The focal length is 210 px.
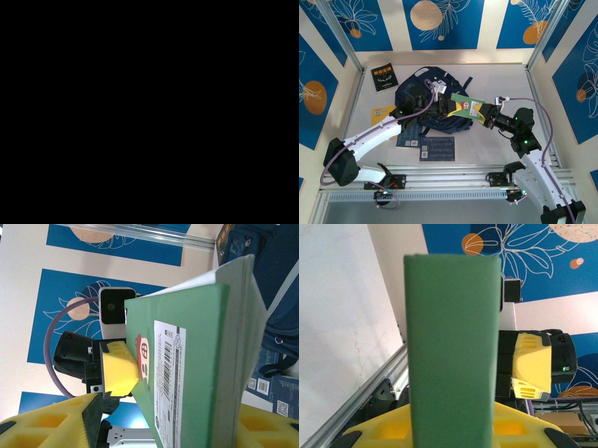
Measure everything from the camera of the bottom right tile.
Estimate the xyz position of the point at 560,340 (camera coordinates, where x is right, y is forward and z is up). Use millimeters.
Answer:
(143, 260, -6)

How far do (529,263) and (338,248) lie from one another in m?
0.477

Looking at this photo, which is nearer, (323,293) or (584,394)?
(323,293)

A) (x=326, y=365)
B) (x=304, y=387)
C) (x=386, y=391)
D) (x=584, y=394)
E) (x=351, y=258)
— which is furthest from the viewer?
(x=584, y=394)

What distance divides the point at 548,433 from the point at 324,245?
47.9cm

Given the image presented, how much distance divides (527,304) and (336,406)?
546 mm

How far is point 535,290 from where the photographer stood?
58.6 centimetres

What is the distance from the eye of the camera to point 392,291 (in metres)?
0.678

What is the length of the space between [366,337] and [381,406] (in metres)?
0.161

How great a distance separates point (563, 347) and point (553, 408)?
1.735ft

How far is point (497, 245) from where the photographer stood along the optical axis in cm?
55.8

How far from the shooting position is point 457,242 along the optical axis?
57.7 centimetres

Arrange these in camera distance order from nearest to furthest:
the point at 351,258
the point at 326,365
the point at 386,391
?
the point at 326,365
the point at 351,258
the point at 386,391

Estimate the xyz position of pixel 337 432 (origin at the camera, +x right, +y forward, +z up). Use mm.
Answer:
(-205, 379, -177)

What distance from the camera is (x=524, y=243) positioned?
54.2 centimetres

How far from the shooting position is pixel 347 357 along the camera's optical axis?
42.5cm

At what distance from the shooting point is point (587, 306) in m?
0.574

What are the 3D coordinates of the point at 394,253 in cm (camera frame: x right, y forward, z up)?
(-16.8, 62.7, 25.6)

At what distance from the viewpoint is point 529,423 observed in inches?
2.66

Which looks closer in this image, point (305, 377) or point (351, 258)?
point (305, 377)

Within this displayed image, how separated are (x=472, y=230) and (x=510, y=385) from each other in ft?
1.616

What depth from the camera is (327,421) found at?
0.365 m
